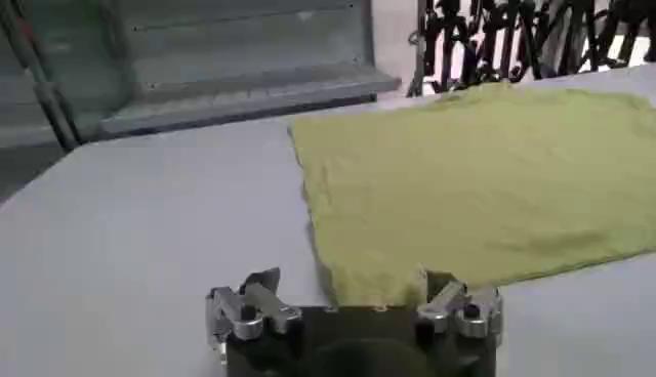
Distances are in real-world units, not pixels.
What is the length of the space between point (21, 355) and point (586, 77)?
0.90 metres

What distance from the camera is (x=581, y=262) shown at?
0.768ft

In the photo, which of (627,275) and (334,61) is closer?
(627,275)

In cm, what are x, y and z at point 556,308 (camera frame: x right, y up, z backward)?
(13.7, -7.0, -20.2)

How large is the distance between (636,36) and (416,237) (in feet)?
5.47

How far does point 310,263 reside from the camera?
25.8cm

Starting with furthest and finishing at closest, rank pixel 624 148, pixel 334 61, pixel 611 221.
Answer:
pixel 334 61, pixel 624 148, pixel 611 221

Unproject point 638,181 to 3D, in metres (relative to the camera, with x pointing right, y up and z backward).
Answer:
(0.293, 0.010, -0.318)

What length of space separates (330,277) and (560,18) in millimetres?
1624

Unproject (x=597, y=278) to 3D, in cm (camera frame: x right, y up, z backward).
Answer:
(17.5, -5.6, -22.0)

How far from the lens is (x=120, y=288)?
0.25 metres

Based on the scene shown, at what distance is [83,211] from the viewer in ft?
1.20

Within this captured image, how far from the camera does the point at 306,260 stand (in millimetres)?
262

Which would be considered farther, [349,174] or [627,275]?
[349,174]

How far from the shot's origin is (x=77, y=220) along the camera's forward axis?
350mm

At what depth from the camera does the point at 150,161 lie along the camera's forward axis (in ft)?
1.56

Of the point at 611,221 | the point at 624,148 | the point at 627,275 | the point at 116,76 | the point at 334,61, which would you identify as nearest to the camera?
the point at 627,275

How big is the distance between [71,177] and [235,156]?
0.723 ft

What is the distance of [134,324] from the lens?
221 mm

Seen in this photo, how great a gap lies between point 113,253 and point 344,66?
3.868 ft

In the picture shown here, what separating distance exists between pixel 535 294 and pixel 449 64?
1.16 metres

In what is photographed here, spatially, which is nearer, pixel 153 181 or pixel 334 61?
pixel 153 181

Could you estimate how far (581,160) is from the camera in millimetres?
365
